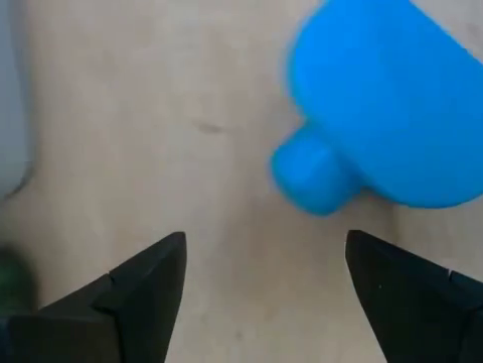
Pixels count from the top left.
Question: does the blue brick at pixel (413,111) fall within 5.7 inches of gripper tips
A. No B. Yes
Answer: B. Yes

